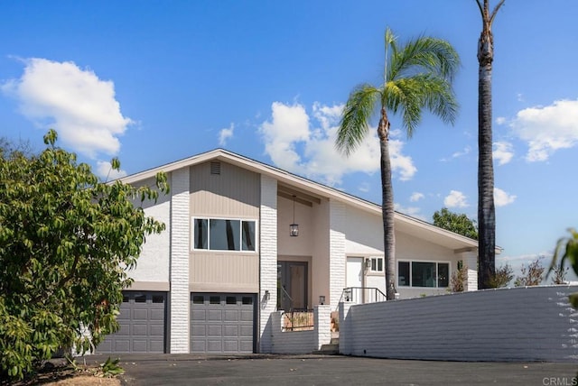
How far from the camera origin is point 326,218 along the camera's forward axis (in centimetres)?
2662

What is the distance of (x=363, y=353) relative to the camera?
20766mm

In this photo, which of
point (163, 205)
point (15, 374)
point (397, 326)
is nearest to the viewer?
point (15, 374)

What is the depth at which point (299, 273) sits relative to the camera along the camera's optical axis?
2792 centimetres

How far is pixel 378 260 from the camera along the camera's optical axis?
88.5ft

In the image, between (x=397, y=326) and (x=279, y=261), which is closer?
(x=397, y=326)

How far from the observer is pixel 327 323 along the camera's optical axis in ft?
74.3

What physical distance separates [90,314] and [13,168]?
302 cm

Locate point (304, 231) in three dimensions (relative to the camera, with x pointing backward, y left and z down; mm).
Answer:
(-27953, -603, 1465)

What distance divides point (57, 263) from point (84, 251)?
700 mm

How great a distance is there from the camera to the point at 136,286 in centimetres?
2470

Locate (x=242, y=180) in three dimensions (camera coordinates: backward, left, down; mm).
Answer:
(-26188, 1663, -436)

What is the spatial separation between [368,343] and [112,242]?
32.5 feet

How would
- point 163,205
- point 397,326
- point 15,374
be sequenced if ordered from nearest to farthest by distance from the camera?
point 15,374, point 397,326, point 163,205

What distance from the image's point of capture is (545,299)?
1450cm

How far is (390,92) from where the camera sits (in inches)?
874

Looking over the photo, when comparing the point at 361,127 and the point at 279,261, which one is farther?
the point at 279,261

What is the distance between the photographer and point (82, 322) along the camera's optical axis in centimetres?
1364

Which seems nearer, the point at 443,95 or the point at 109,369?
the point at 109,369

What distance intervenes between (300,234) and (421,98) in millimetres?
8022

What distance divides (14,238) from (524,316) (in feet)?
32.6

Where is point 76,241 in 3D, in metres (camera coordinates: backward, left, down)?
(-12.85, 3.73, 0.85)

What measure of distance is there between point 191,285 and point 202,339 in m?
1.97
